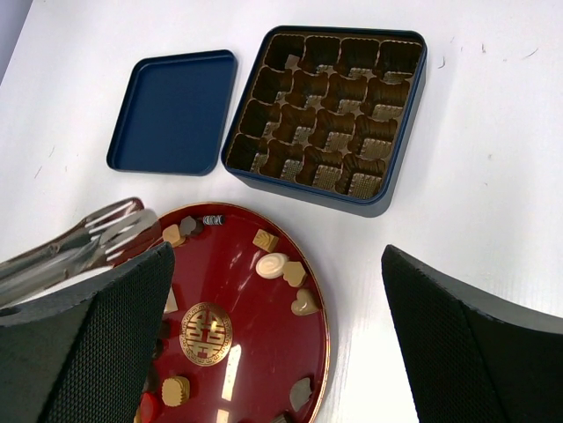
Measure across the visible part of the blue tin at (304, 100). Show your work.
Actual span ≈ 19.1 cm
Edges: (246, 84), (410, 131)
Span in the image = √((410 - 246)² + (131 - 84)²) = 171 px
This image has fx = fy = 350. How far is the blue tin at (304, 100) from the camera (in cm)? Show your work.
Depth = focal length · actual span / span in the image = 350 · 19.1 / 171 = 39.1 cm
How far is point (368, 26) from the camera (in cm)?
42.7
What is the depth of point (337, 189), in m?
0.37
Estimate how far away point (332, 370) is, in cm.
34.4
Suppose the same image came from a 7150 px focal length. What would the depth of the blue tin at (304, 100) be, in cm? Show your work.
Depth = focal length · actual span / span in the image = 7150 · 19.1 / 171 = 798.6 cm
